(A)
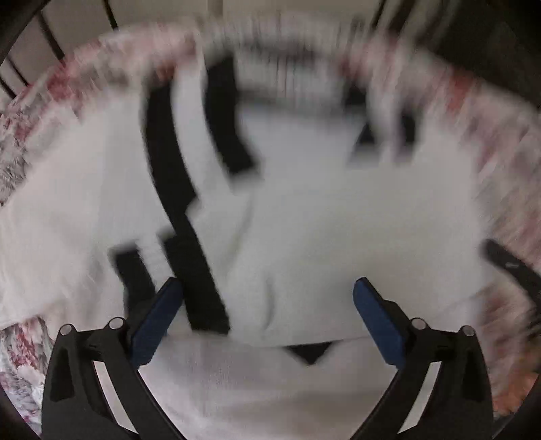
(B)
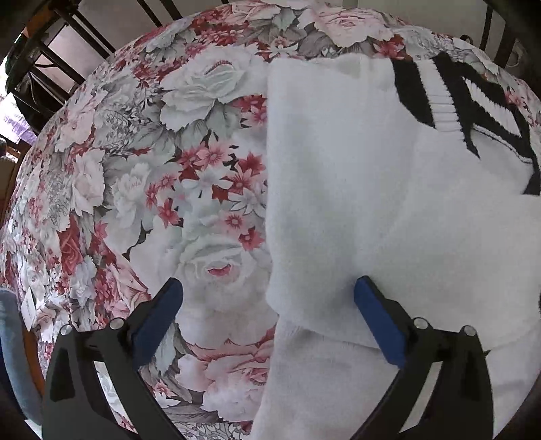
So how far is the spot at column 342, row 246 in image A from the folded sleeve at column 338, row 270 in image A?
Close to 1.3 centimetres.
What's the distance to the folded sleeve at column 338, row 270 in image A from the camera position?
10.4 centimetres or so.
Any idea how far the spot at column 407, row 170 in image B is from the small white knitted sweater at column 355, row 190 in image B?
Around 4.7 centimetres.
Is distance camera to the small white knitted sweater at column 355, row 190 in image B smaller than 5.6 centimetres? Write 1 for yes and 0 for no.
0
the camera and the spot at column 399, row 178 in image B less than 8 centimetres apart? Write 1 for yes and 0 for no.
0
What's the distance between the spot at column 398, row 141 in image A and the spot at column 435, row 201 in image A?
It comes to 4.9 centimetres.
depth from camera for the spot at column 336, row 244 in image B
It's 11.8 centimetres away.
